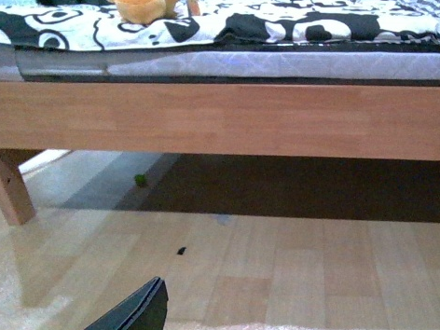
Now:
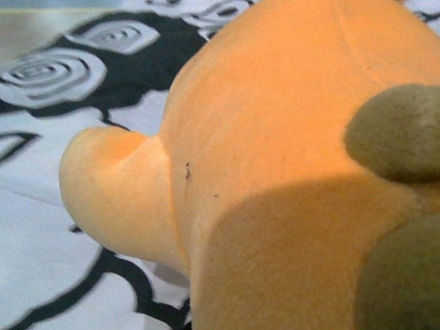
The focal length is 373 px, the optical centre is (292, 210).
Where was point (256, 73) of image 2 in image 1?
out of view
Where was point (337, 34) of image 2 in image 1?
out of view
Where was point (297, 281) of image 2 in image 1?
out of view
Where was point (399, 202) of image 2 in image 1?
out of view
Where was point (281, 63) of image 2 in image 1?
out of view
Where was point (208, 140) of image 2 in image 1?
out of view
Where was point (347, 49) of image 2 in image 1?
out of view
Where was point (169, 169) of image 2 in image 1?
out of view
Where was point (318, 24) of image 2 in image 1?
out of view
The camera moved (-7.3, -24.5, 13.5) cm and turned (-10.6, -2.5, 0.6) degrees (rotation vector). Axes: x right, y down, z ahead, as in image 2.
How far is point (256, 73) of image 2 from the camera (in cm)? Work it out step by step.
Match in image 1: out of view, so can't triangulate
Depth ~ 9.4 cm
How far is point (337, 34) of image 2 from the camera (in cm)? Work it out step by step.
Match in image 1: out of view, so can't triangulate
Depth ~ 9.8 cm
